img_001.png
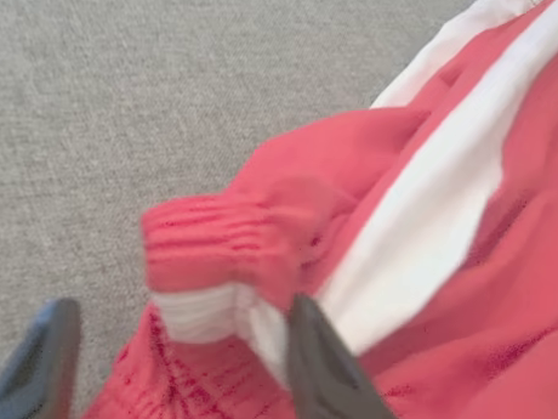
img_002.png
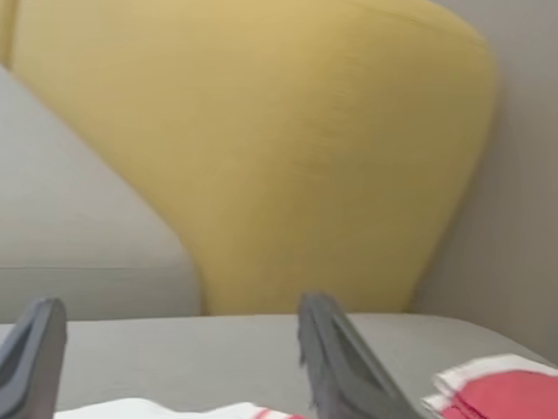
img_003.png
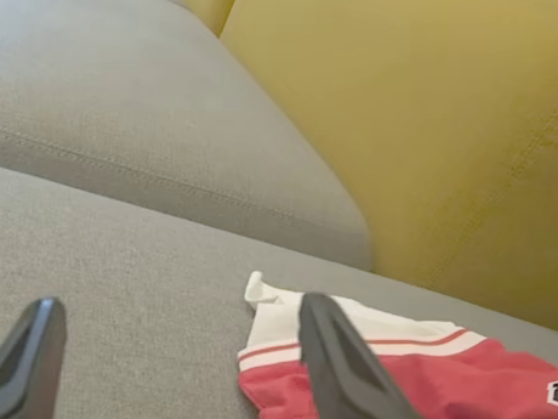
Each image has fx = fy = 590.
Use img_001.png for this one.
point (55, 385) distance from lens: 80 mm
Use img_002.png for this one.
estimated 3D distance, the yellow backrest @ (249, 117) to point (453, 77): 232 mm
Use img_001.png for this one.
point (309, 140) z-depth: 147 mm
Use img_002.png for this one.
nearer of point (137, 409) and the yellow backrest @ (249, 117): point (137, 409)
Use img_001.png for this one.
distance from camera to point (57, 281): 119 mm
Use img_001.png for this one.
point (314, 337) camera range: 94 mm
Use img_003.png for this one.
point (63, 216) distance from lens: 374 mm
